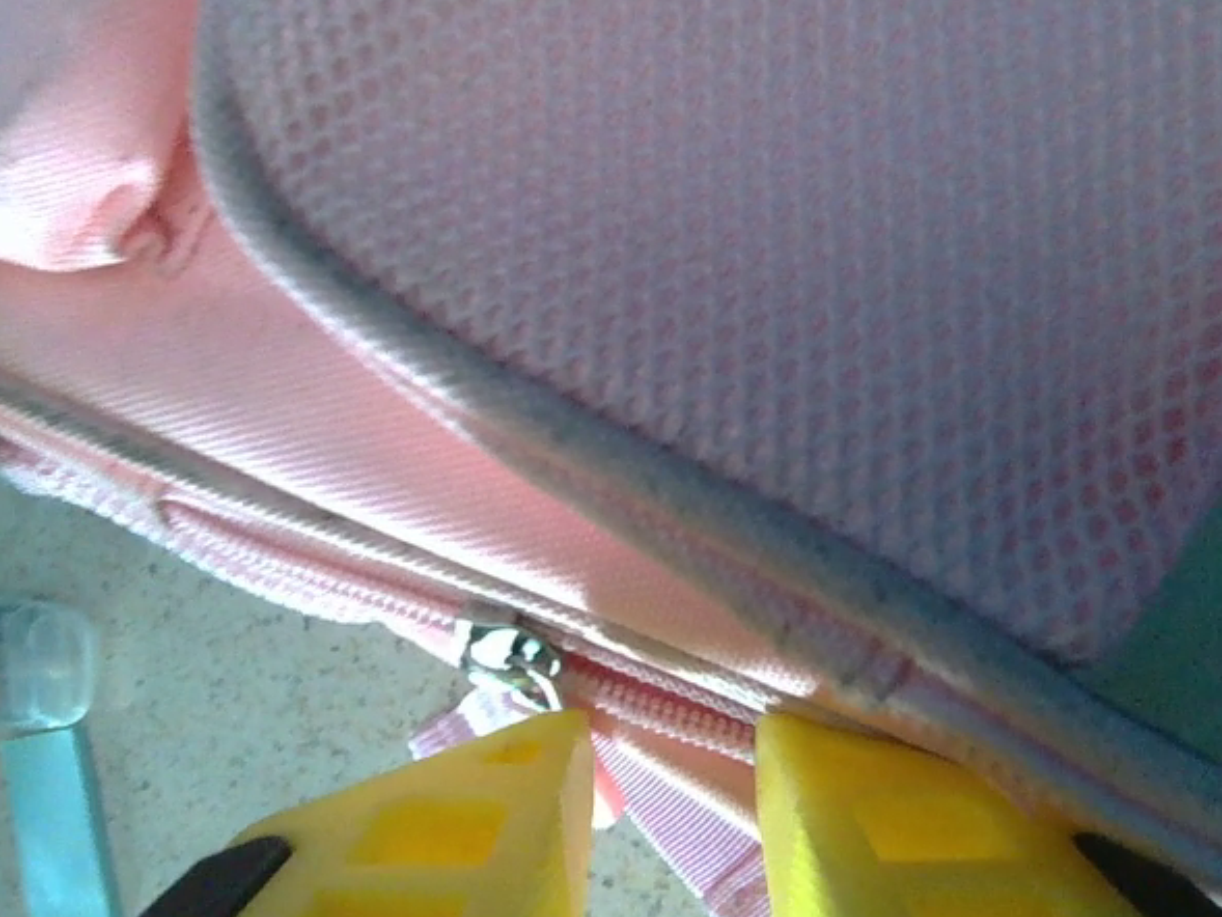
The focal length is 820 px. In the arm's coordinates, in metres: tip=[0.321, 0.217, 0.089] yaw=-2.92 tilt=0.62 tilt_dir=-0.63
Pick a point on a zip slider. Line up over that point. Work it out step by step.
Zip slider: at (509, 656)
Where the gripper would land: (688, 742)
Gap right in the image: about -0.022 m
Gap up in the image: about 0.009 m
Image right, in the arm's axes = (cos(yaw), sin(yaw)) = (cos(-2.92), sin(-2.92)) = (-0.976, -0.220)
Image up, in the arm's axes = (-sin(yaw), cos(yaw)) = (0.220, -0.976)
Move = gap right * image right + gap up * image up = -0.022 * (-0.976, -0.220) + 0.009 * (0.220, -0.976) = (0.023, -0.004) m
Target = tip + move = (0.321, 0.217) + (0.023, -0.004) = (0.344, 0.213) m
Distance to move = sqrt(0.023^2 + (-0.004)^2) = 0.023 m
Already lined up (within 0.02 m)? 0.023 >= 0.02, so no
